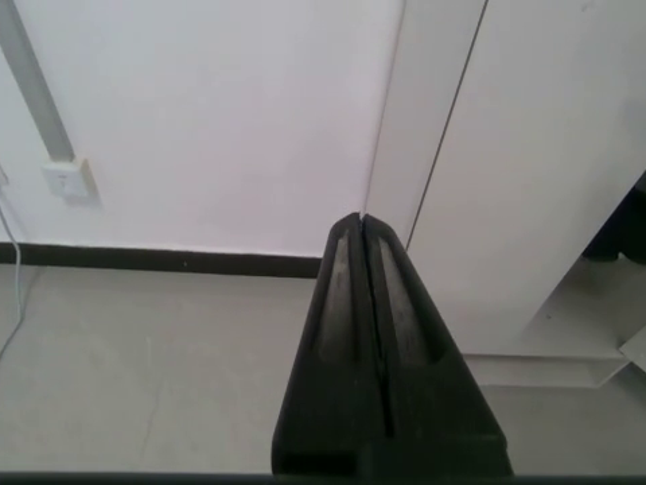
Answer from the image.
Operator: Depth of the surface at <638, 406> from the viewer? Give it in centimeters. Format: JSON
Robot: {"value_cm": 101}
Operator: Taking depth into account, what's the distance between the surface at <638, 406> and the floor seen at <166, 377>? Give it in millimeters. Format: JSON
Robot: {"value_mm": 1086}
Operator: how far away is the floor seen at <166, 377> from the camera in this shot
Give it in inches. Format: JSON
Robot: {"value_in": 37}
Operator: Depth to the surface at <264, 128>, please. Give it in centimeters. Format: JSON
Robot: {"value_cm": 84}
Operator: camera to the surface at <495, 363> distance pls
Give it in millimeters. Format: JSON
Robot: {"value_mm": 1006}
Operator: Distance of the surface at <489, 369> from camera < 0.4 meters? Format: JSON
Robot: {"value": false}
